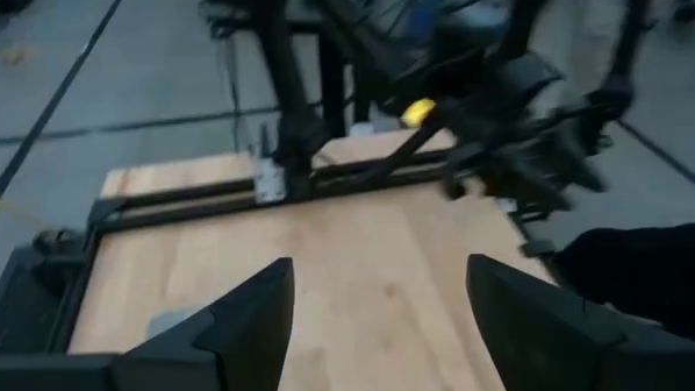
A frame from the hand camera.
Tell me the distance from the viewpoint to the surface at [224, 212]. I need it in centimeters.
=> Its depth is about 69.4 cm.
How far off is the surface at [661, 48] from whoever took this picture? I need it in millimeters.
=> 3199 mm.
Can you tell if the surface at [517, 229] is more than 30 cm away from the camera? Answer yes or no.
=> Yes.
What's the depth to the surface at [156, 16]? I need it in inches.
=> 153.9 in or so.
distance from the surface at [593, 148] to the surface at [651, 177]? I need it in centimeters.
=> Just about 169.0 cm.
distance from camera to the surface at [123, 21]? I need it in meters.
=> Maybe 3.812 m.
